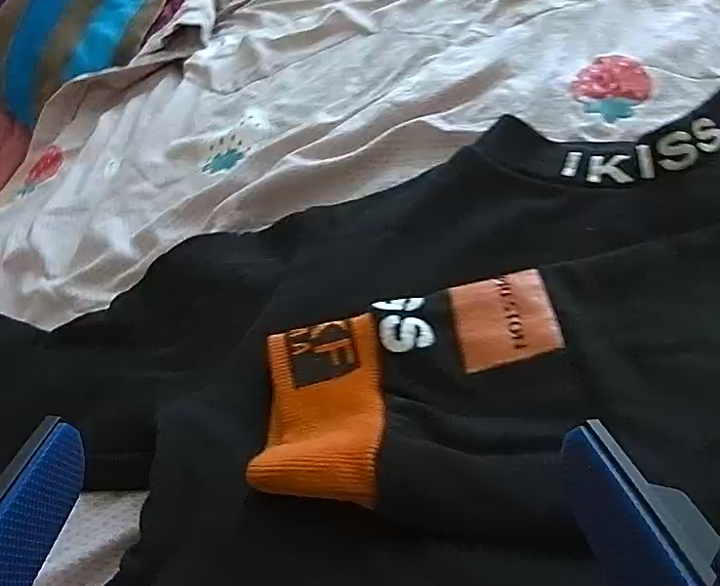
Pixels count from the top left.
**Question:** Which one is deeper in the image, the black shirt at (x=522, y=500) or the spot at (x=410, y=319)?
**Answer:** the spot at (x=410, y=319)

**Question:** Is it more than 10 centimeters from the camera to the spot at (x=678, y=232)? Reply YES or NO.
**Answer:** YES

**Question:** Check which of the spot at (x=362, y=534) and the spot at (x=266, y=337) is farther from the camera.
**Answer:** the spot at (x=266, y=337)

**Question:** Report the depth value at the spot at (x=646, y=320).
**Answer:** 22.5 centimeters

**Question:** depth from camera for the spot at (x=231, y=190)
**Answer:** 40.7 centimeters

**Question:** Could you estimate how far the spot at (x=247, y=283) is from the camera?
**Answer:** 31.3 centimeters

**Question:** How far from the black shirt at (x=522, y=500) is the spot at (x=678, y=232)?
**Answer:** 14.9 centimeters

